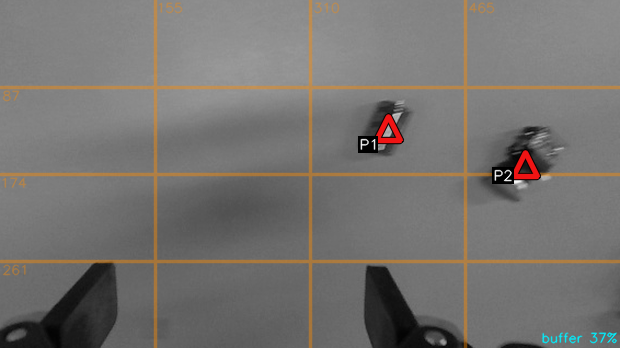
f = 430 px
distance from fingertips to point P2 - 38.3 cm
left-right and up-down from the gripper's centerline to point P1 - 12.8 cm to the right, then 2.1 cm up
